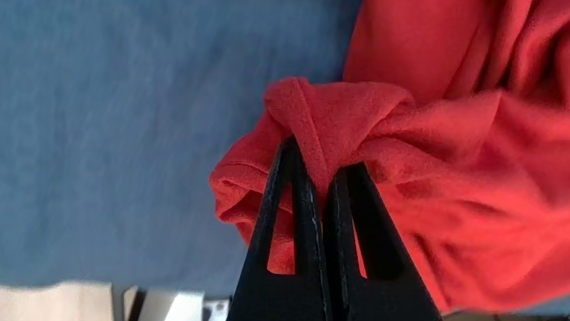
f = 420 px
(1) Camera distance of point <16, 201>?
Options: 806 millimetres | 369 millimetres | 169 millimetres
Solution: 169 millimetres
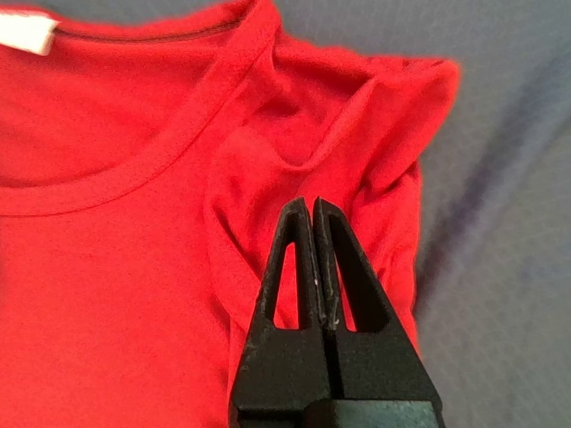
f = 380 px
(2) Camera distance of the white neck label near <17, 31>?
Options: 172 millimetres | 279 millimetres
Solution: 172 millimetres
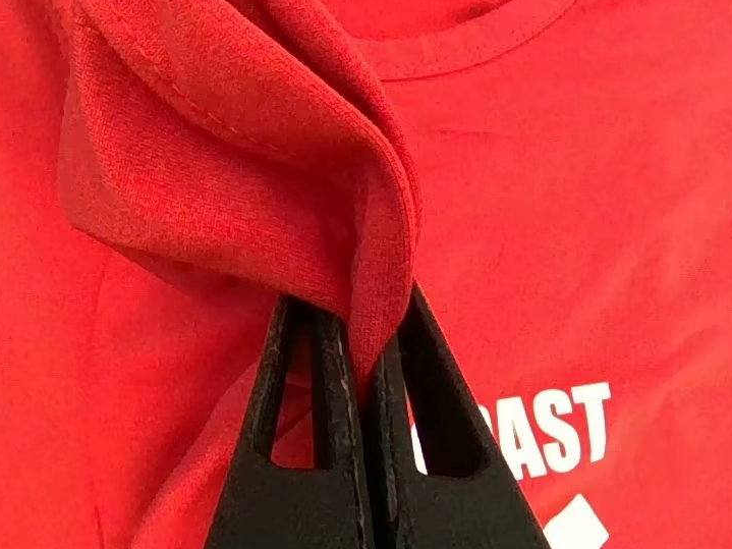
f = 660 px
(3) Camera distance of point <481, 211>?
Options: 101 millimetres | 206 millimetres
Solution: 206 millimetres
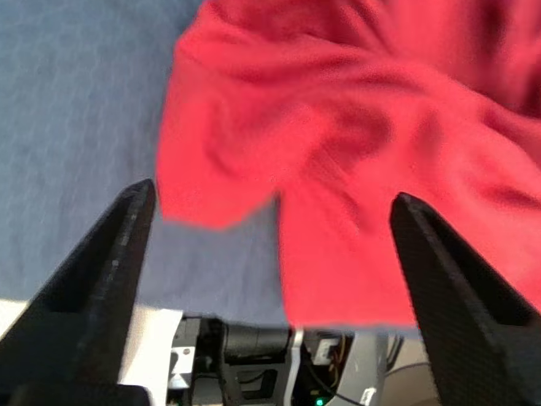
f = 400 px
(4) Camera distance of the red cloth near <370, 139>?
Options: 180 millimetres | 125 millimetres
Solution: 180 millimetres
